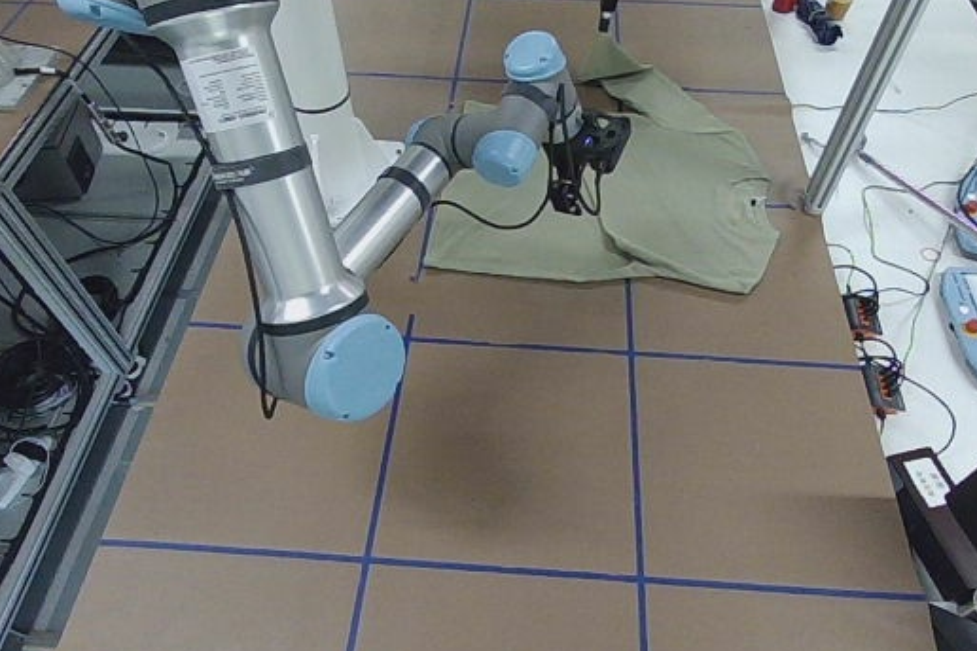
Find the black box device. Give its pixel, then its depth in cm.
(82, 163), 250.4 cm
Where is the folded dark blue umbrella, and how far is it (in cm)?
(809, 10), 203.4 cm
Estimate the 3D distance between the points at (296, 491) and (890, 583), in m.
0.887
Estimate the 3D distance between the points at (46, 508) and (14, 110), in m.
0.997
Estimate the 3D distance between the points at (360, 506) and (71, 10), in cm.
71.3
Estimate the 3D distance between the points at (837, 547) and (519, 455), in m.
0.491
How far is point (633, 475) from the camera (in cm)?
110.0
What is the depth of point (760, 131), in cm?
159.7
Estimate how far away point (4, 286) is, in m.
2.135
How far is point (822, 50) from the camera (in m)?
1.967
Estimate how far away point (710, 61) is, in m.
1.777
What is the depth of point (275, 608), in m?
0.982
